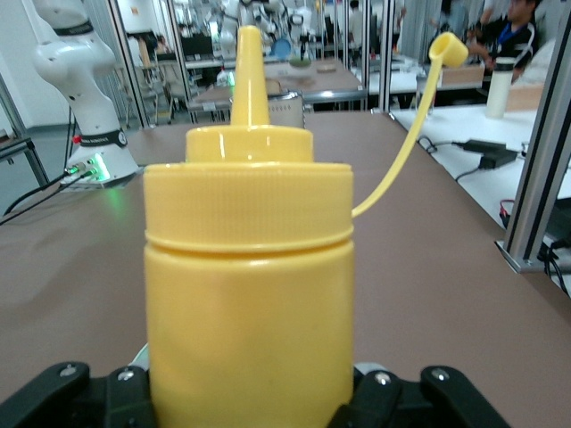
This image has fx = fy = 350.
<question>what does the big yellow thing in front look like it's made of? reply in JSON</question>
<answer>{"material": "plastic"}</answer>
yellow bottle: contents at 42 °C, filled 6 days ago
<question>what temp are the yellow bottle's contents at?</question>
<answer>The contents are at 42 °C.</answer>
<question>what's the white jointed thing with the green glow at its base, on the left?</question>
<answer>a robot arm</answer>
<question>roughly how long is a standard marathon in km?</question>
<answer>A marathon is about 42.2 km long.</answer>
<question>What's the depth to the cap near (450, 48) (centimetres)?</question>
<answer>12.9 cm</answer>
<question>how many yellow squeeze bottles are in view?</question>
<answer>just one</answer>
